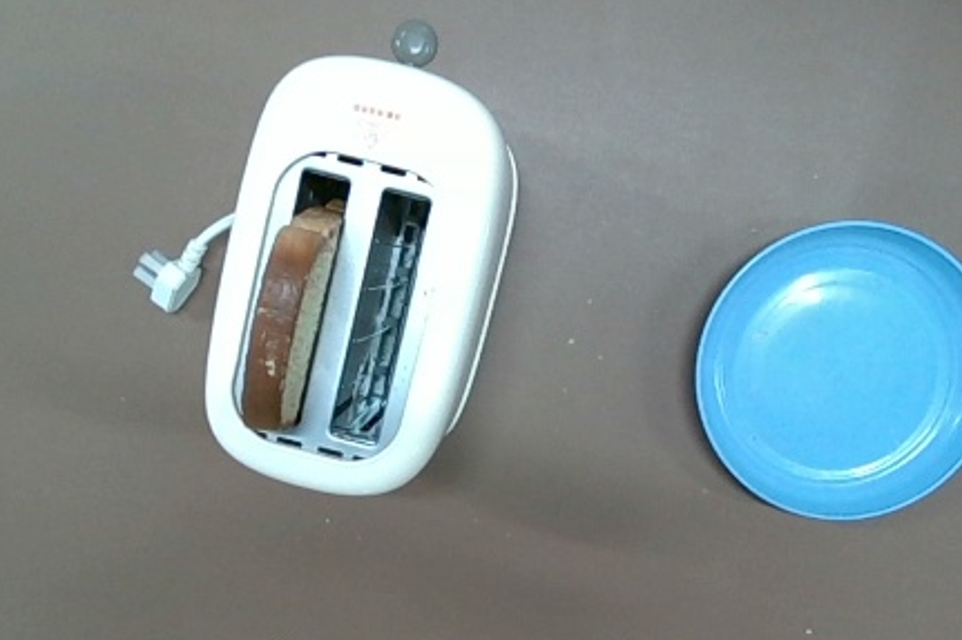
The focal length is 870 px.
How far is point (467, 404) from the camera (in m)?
0.605
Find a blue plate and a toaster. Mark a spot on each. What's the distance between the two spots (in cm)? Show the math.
Blue plate: pixel (849, 346), depth: about 57.6 cm
Toaster: pixel (378, 161), depth: about 42.5 cm
Offset in the image plane: about 30.7 cm
Depth offset = 57.6 - 42.5 = 15.1 cm
Total distance = sqrt(offset in the image plane^2 + depth offset^2) = sqrt(30.7^2 + 15.1^2) = 34.2 cm
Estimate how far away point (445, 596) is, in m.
0.625
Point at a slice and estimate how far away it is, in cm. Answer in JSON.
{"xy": [304, 250], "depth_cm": 38.7}
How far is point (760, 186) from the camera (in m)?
0.573
